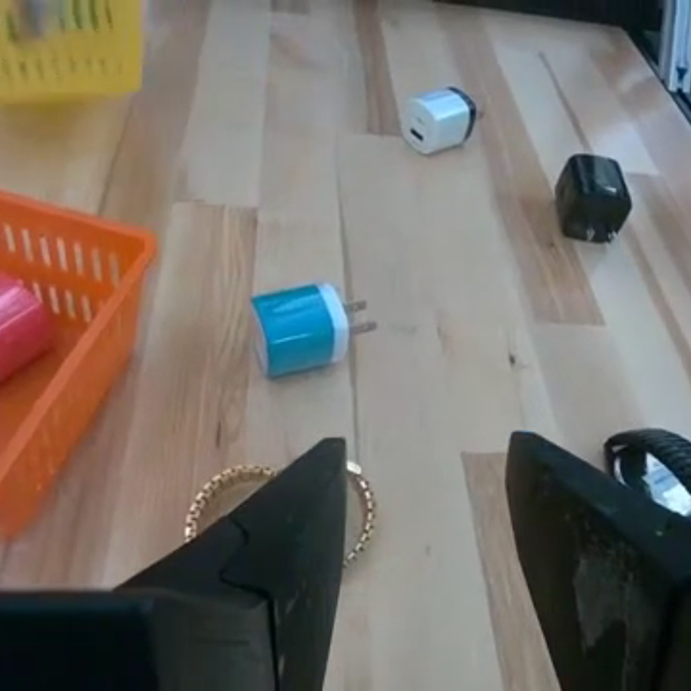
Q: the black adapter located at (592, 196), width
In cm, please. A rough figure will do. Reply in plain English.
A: The width of the black adapter located at (592, 196) is 4 cm.
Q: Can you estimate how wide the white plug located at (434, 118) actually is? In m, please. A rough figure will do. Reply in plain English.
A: The white plug located at (434, 118) measures 0.05 m across.
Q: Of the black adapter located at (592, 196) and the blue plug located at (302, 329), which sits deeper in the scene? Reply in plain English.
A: For the black adapter located at (592, 196) versus the blue plug located at (302, 329), the deeper object is the black adapter.
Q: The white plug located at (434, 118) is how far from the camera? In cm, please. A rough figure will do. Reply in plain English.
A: Seen from the camera, the white plug located at (434, 118) lies at a depth of 37 cm.
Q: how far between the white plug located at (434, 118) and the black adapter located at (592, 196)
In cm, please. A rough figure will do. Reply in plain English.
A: The distance of the white plug located at (434, 118) from the black adapter located at (592, 196) is about 10 cm.
